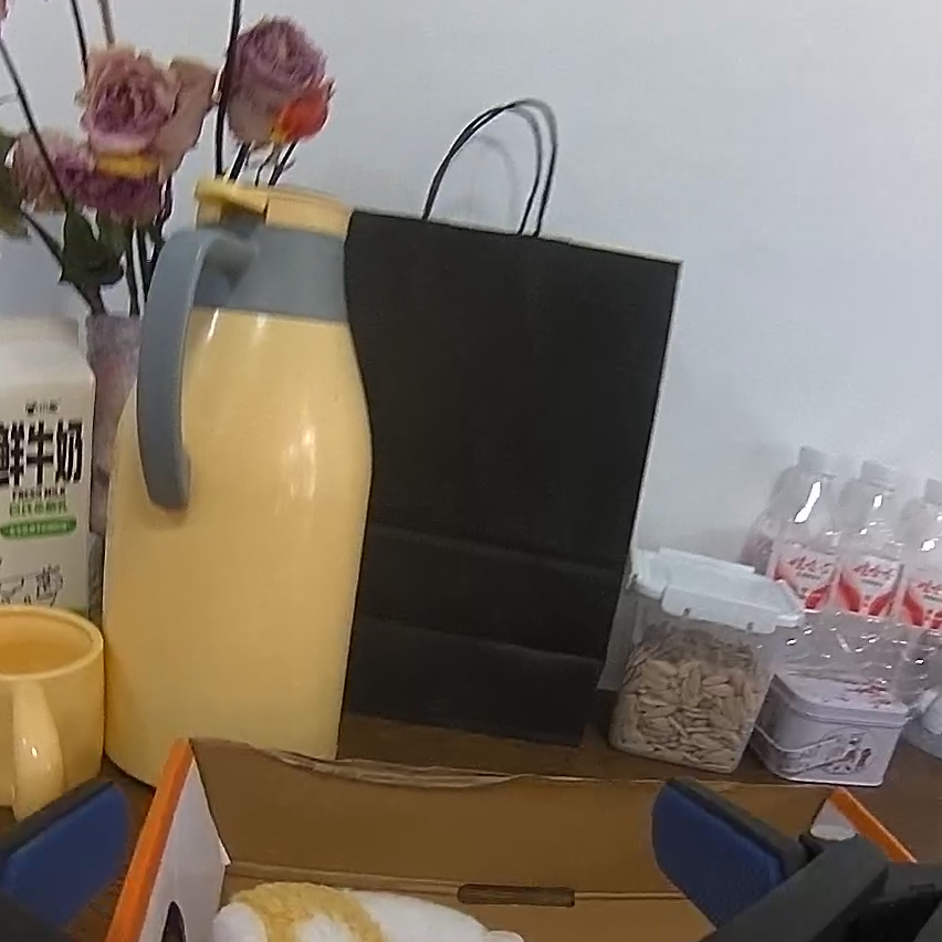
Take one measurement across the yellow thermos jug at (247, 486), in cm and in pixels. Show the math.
Actual size ≈ 13.0 cm
Edge pixels: (111, 472), (366, 499)
Size in pixels = √((366 − 111)² + (499 − 472)²) = 256 px
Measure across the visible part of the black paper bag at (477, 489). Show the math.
Actual size ≈ 32.3 cm
Edge pixels: (442, 724), (516, 235)
Size in pixels = √((516 − 442)² + (724 − 235)²) = 495 px
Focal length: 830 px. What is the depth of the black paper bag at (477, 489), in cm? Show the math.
Distance = focal length × actual size ÷ size in pixels = 830 × 32.3 ÷ 495 = 54.2 cm
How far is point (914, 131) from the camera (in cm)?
51.0
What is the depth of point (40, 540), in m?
0.48
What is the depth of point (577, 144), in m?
0.55
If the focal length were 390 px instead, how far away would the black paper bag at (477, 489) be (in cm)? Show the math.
Distance = focal length × actual size ÷ size in pixels = 390 × 32.3 ÷ 495 = 25.4 cm
